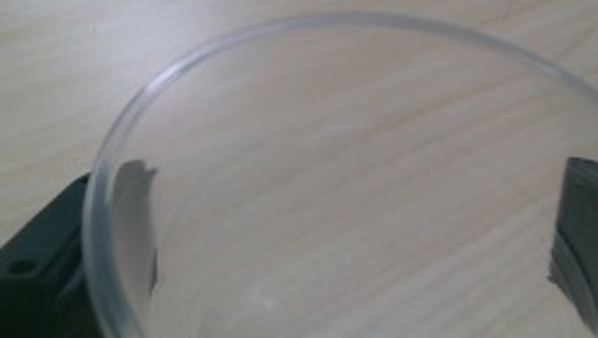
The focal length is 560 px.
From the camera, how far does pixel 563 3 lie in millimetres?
291

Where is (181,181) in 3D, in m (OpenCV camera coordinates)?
(-0.023, 0.002, 0.109)

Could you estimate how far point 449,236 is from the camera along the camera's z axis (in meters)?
0.178

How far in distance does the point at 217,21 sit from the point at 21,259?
195 millimetres

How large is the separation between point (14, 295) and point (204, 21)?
19.8cm

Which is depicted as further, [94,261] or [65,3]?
[65,3]

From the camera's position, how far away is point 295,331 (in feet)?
0.472

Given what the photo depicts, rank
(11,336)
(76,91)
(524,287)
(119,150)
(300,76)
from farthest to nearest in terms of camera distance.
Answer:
(76,91), (524,287), (300,76), (119,150), (11,336)

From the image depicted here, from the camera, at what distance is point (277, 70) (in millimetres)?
119

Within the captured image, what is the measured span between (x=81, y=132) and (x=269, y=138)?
94 mm

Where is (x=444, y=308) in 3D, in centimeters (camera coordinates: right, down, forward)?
(4.2, 4.0, 16.1)

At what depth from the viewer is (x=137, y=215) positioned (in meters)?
0.091

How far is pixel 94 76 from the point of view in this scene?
0.214 meters

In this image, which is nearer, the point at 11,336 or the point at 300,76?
the point at 11,336

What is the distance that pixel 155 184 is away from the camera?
98mm

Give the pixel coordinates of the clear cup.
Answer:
(398, 158)

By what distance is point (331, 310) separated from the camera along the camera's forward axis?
153 mm
